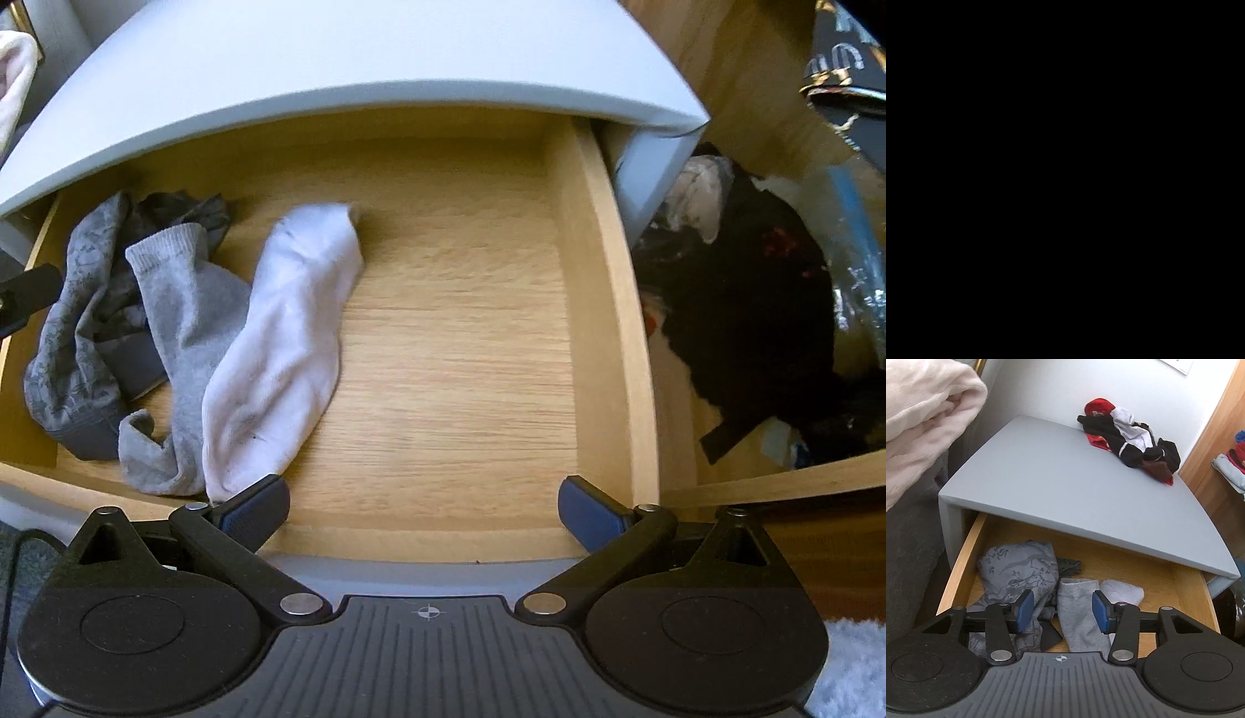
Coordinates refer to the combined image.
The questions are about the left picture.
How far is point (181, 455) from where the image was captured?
0.17 meters

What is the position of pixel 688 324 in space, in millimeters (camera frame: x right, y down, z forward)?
(313, -73, 411)

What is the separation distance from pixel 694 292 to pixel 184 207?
1.695 feet

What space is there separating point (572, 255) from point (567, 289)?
21 millimetres

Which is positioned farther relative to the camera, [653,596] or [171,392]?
[171,392]

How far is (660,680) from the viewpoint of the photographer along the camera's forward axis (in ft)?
0.11

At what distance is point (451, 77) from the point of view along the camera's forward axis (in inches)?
4.69

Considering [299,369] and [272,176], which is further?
[272,176]

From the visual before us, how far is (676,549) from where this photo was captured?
0.245 ft

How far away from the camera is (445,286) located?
22.9 centimetres

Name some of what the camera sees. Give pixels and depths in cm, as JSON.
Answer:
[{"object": "white sock", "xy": [288, 342], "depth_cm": 20.2}, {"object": "grey sock", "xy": [189, 309], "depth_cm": 19.4}, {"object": "wooden drawer", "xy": [615, 309], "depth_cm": 15.6}]

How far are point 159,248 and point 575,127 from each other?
0.23m

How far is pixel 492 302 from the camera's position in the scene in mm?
226

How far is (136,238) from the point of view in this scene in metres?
0.20

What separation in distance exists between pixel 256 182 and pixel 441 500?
0.25 meters

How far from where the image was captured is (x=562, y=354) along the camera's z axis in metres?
0.22

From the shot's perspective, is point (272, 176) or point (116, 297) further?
point (272, 176)

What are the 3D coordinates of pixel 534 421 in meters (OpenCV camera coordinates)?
(0.059, 0.019, 0.210)
